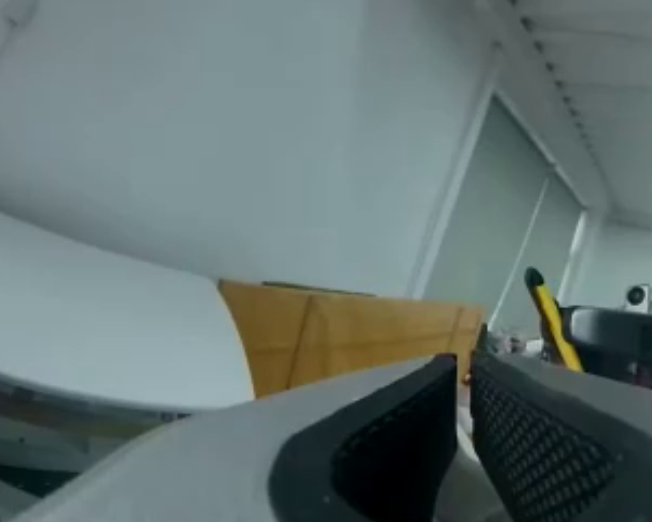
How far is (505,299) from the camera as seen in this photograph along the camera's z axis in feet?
10.65

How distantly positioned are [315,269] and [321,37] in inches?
40.67

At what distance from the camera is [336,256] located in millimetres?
1641

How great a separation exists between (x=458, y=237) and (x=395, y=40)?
5.222ft

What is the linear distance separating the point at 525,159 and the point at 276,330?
9.046 feet

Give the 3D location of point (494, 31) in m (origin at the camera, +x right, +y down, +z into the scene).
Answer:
(1.023, -1.513, 1.598)

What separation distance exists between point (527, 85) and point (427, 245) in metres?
1.55

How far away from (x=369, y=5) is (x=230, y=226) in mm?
1149

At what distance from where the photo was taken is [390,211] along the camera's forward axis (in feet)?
5.70

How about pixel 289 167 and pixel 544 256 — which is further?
pixel 544 256

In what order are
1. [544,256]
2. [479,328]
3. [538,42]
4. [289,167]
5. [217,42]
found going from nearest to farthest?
[217,42]
[289,167]
[538,42]
[479,328]
[544,256]

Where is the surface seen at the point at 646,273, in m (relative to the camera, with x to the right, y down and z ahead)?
(4.562, 0.445, 3.325)

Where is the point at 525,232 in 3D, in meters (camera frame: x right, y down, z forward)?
(2.114, -0.245, 3.071)

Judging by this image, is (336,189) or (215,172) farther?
(336,189)

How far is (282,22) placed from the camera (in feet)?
3.64

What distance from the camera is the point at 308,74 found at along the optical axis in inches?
49.12

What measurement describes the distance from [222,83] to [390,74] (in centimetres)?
80.9

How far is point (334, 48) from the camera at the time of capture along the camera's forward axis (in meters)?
1.25

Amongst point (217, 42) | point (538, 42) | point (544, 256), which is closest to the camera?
point (217, 42)

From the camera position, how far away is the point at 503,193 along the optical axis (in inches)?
103.55

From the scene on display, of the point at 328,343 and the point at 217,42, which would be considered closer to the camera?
the point at 217,42

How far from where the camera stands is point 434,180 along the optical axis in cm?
183.2

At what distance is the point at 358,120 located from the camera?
144.3 cm
